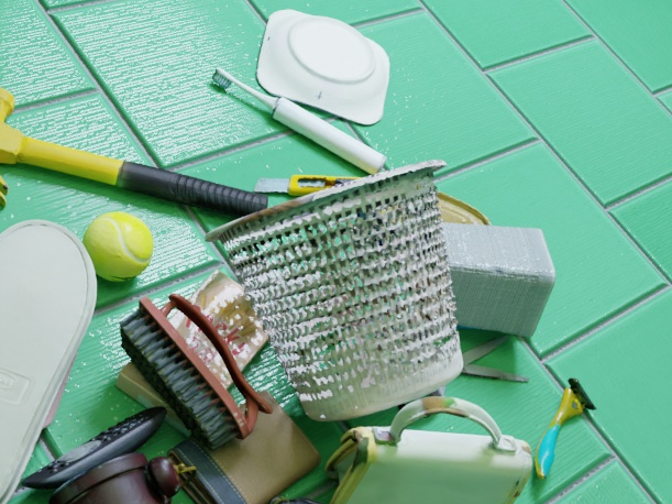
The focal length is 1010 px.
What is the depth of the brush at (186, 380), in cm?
86.6
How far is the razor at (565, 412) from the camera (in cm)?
102.3
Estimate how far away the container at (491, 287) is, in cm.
104.8
